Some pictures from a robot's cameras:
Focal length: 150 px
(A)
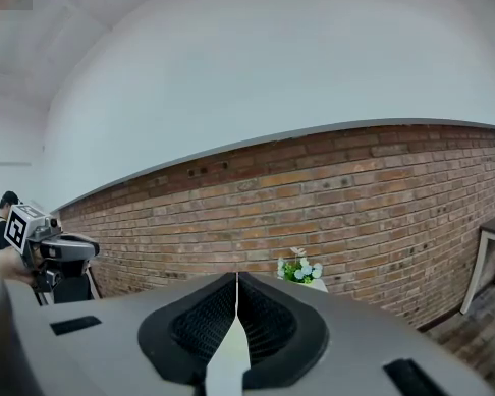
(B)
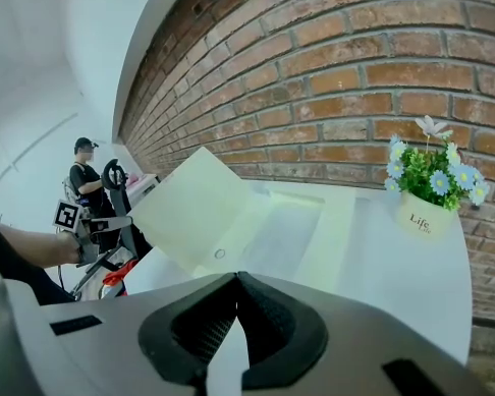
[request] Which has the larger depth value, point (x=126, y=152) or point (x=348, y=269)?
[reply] point (x=126, y=152)
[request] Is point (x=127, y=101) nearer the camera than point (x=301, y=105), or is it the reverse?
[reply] point (x=301, y=105)
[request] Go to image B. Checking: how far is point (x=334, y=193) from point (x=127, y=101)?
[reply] approx. 58.7 in
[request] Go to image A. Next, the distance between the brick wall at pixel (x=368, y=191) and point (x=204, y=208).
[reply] approx. 31.9 in
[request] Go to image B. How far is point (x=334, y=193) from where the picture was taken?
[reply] approx. 16.1 in
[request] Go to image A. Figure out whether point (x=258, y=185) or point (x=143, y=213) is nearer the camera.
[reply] point (x=258, y=185)
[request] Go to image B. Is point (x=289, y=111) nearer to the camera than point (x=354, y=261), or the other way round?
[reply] point (x=354, y=261)
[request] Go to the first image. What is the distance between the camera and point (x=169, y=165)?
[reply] approx. 27.9 in
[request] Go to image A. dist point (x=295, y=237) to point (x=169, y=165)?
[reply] approx. 28.1 in
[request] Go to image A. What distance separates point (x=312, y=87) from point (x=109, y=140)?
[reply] approx. 43.7 in
